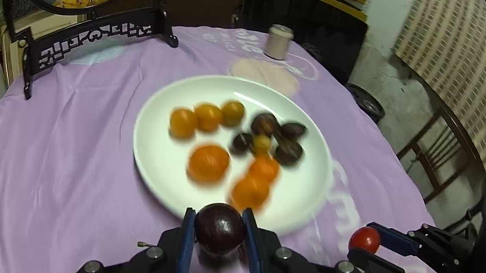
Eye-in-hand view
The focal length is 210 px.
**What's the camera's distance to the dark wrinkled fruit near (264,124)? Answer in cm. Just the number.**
27

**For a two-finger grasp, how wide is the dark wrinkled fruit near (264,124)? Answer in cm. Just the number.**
4

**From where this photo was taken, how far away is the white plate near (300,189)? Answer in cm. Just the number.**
25

